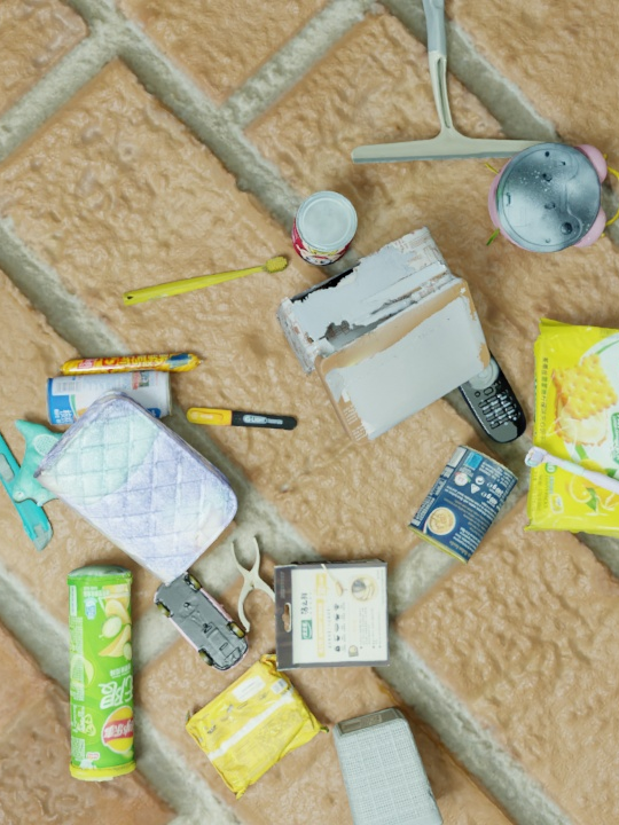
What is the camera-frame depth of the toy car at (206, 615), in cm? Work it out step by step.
Edges: (170, 582), (238, 662)
True span parallel to the image plane ≈ 11.6 cm
Apparent span = sqrt((238 - 170)^2 + (662 - 582)^2) = 105 px
Focal length ≈ 1050 px
Depth = focal length * true span / apparent span = 1050 * 11.6 / 105 = 116.0 cm
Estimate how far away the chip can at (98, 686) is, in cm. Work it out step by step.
Edges: (99, 564), (103, 781)
True span parallel to the image plane ≈ 23.3 cm
Apparent span = sqrt((103 - 99)^2 + (781 - 564)^2) = 217 px
Depth = focal length * true span / apparent span = 1050 * 23.3 / 217 = 112.7 cm
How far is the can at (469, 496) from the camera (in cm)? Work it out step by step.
Edges: (493, 458), (436, 547)
True span parallel to the image plane ≈ 11.4 cm
Apparent span = sqrt((493 - 436)^2 + (547 - 458)^2) = 106 px
Depth = focal length * true span / apparent span = 1050 * 11.4 / 106 = 112.9 cm
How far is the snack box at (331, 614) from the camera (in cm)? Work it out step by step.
Edges: (275, 614), (388, 614)
True span parallel to the image plane ≈ 12.3 cm
Apparent span = 388 - 275 = 113 px
Depth = focal length * true span / apparent span = 1050 * 12.3 / 113 = 114.3 cm
